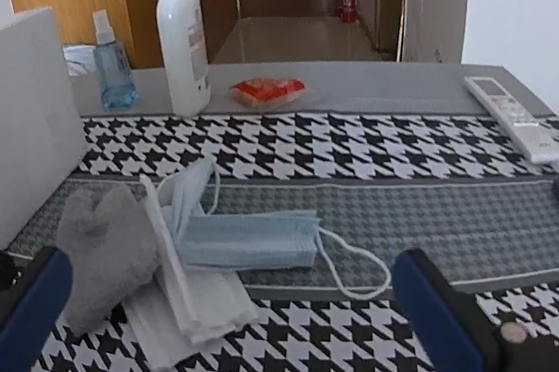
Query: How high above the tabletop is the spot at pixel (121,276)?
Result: approx. 28 mm
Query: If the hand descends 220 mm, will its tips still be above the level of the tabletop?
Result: no
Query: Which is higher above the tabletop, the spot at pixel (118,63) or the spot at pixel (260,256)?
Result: the spot at pixel (118,63)
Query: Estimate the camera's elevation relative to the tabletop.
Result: approx. 201 mm
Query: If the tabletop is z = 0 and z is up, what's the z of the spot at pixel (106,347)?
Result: approx. 0 mm
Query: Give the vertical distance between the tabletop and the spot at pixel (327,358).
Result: approx. 0 mm
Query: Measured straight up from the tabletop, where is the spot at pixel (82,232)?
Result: approx. 21 mm
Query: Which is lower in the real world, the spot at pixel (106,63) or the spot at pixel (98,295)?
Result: the spot at pixel (98,295)
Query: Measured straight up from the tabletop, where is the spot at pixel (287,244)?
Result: approx. 24 mm
